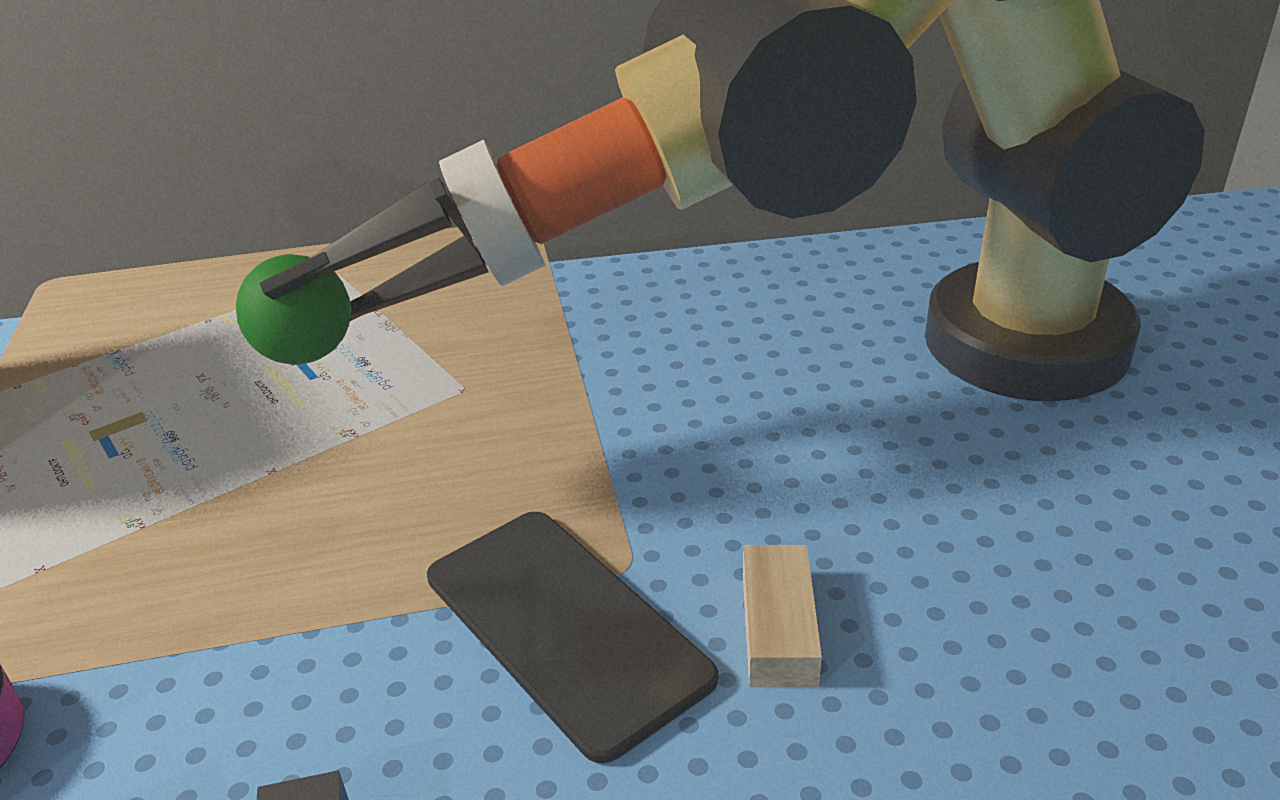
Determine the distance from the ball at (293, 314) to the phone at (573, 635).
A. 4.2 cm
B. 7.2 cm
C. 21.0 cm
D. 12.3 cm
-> C
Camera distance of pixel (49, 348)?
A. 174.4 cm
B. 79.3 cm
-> B
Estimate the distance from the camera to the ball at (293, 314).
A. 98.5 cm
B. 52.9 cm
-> B
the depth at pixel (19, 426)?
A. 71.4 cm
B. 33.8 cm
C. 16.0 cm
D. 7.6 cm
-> A
